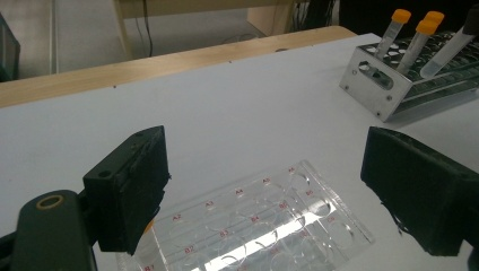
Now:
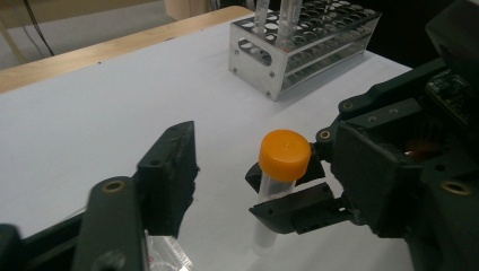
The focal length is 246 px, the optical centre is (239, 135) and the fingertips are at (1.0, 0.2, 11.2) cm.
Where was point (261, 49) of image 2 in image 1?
[382, 73]
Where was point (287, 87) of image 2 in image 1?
[399, 111]
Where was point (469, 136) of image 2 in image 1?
out of view
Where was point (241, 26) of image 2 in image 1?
[366, 50]
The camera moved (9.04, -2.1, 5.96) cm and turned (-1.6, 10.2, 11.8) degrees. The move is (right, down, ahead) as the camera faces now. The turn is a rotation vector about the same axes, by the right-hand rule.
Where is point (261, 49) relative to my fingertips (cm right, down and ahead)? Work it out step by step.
Match in image 1: (382, 73)
Lens distortion: small
With the camera's turn undone = (382, 73) rotated by (1.6, -10.2, -11.8) degrees = (315, 49)
Disparity in x = 315 - 261 = 54 px
Pixels from centre = 315 - 239 = 76 px
Depth = (focal length · move right - pixels from centre · move ahead) / disparity = (246 · 9.04 - 76 · 5.96) / 54 = (2223.84 - 452.96) / 54 = 1770.88 / 54 = 32.8 cm
Right of the camera = (x - centre x) · depth / focal length = (261 - 239) · 32.8 / 246 = 2.9 cm
Down from the camera = (y - centre y) · depth / focal length = (49 - 135) · 32.8 / 246 = -11.5 cm
From the fingertips = (right, down, depth) - fingertips = (2.9, -11.5, 32.8) - (1.0, 0.2, 11.2) = (1.9, -11.7, 21.6) cm
Would closing now pinch that exact spot? no
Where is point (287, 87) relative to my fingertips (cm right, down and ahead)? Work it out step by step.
Match in image 1: (399, 111)
Lens distortion: small
With the camera's turn undone = (399, 111) rotated by (1.6, -10.2, -11.8) degrees = (335, 81)
Disparity in x = 335 - 287 = 48 px
Pixels from centre = 335 - 239 = 96 px
Depth = (focal length · move right - pixels from centre · move ahead) / disparity = (246 · 9.04 - 96 · 5.96) / 48 = (2223.84 - 572.16) / 48 = 1651.68 / 48 = 34.4 cm
Right of the camera = (x - centre x) · depth / focal length = (287 - 239) · 34.4 / 246 = 6.7 cm
Down from the camera = (y - centre y) · depth / focal length = (87 - 135) · 34.4 / 246 = -6.7 cm
From the fingertips = (right, down, depth) - fingertips = (6.7, -6.7, 34.4) - (1.0, 0.2, 11.2) = (5.7, -6.9, 23.2) cm
Would closing now pinch that exact spot? no
